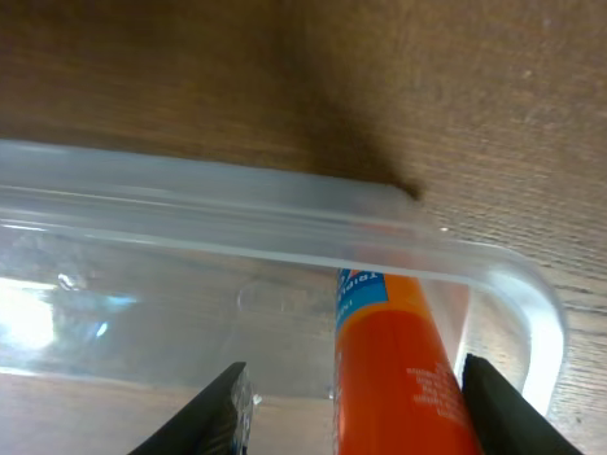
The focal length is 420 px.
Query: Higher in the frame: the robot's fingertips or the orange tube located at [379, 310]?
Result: the orange tube located at [379, 310]
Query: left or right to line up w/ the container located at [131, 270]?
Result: left
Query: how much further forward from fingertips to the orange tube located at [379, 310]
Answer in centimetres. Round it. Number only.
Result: 2
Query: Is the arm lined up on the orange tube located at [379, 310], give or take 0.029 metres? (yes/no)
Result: yes
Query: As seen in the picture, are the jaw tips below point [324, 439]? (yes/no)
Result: no
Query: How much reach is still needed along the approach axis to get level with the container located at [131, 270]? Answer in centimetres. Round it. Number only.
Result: 9
